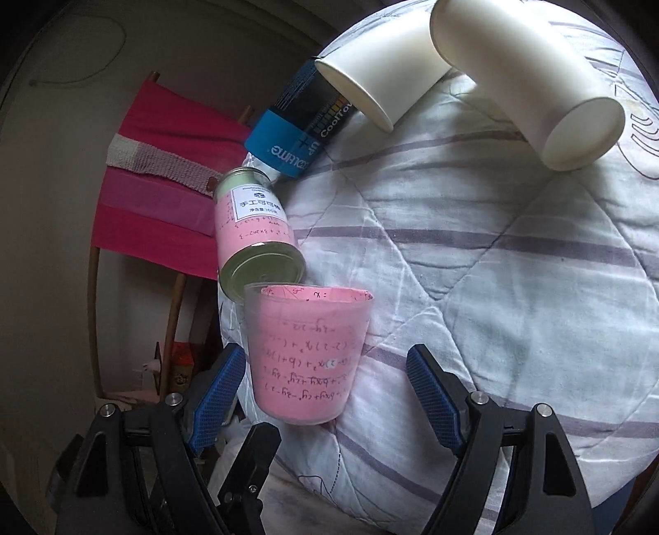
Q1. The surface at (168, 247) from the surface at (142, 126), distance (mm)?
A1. 524 mm

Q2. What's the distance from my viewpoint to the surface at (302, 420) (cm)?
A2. 11 cm

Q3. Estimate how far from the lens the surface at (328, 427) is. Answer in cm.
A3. 15 cm

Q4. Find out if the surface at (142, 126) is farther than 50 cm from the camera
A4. yep

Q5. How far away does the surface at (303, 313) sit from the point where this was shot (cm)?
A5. 10 cm

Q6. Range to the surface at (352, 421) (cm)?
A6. 14 cm

